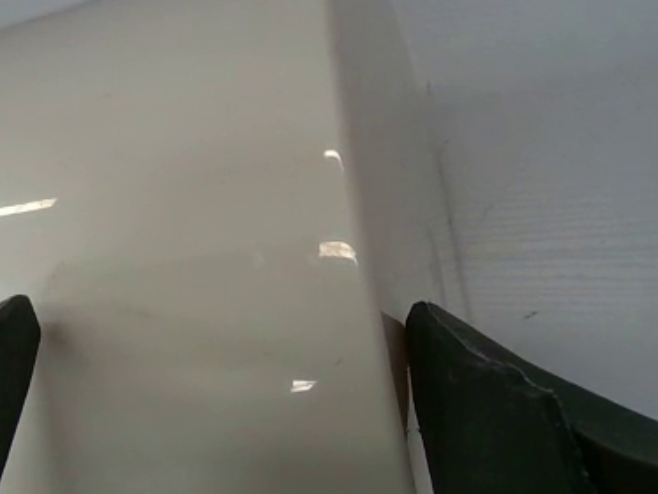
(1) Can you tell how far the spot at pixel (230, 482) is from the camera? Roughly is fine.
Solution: about 138 mm
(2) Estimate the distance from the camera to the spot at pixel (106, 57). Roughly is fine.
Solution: about 161 mm
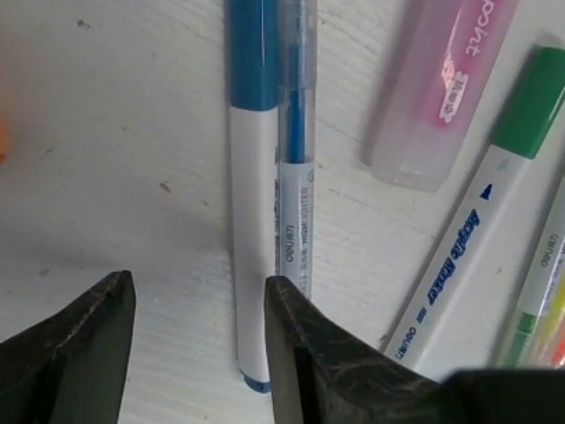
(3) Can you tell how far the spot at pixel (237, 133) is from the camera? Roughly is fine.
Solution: about 145 mm
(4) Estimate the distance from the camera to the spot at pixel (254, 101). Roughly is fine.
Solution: about 139 mm
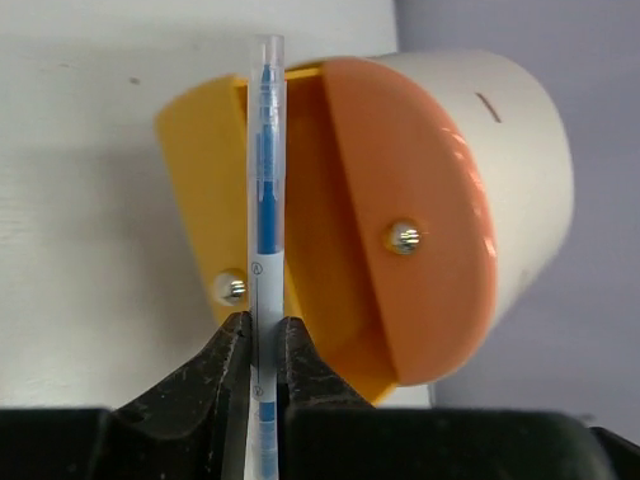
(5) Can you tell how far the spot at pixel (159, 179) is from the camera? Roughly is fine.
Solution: about 411 mm
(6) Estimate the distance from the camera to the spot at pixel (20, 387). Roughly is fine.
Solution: about 319 mm
